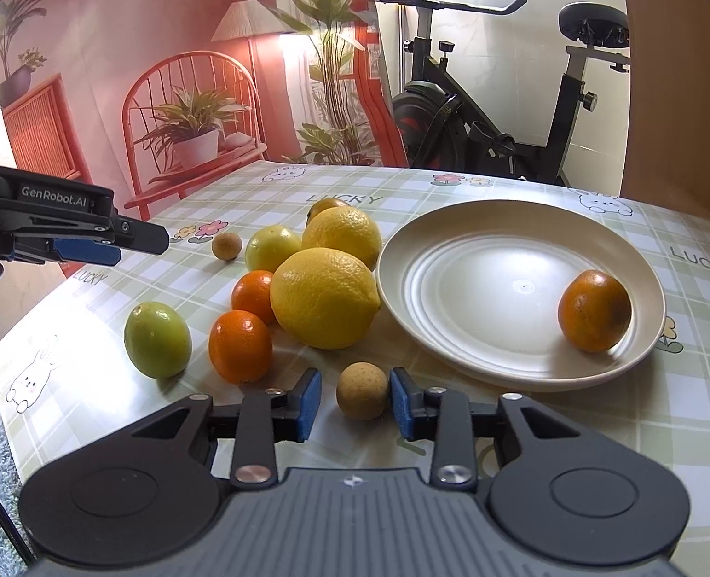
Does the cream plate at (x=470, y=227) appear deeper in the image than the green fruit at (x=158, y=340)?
yes
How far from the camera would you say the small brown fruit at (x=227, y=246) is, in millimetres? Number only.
300
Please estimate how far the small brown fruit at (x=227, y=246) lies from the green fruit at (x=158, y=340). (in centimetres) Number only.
14.3
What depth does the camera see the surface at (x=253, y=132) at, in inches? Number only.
36.4
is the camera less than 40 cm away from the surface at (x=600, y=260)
yes
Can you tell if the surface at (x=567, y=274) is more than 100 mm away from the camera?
yes
